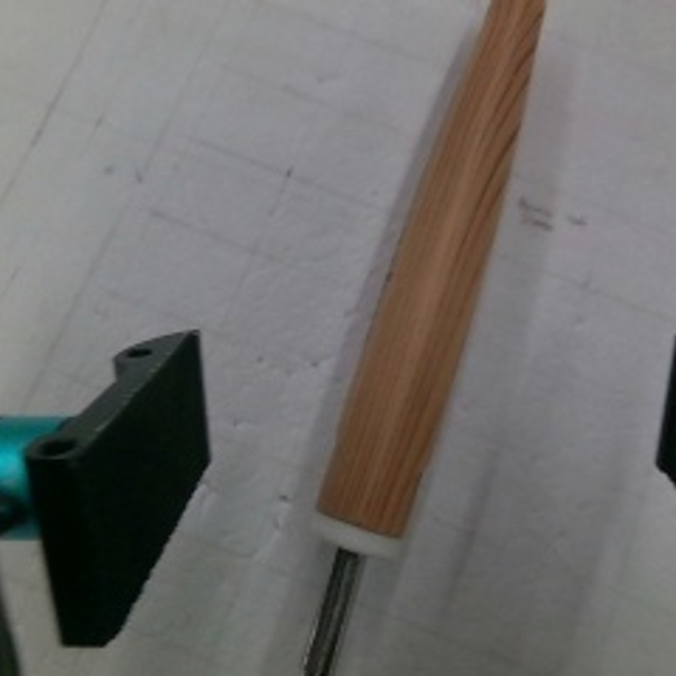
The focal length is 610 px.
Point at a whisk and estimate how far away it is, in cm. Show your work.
Pixel: (429, 283)
Edges: (372, 322), (464, 349)
Size in pixels = sqrt((464 - 372)^2 + (349 - 322)^2) = 96 px
Real size ≈ 1.8 cm
Depth = focal length * real size / size in pixels = 610 * 1.8 / 96 = 11.4 cm
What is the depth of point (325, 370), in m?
0.128
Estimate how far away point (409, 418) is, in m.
0.105
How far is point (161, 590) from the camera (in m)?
0.117
